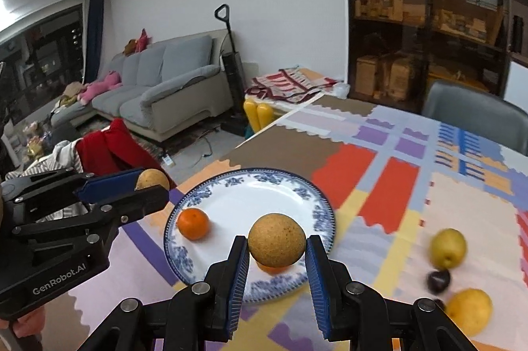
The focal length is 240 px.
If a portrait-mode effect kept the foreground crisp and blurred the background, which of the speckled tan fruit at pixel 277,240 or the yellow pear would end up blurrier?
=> The yellow pear.
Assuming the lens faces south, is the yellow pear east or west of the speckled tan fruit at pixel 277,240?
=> West.
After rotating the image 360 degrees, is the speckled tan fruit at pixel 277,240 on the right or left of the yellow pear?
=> Left.
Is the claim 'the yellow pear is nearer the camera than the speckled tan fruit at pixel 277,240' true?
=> No.
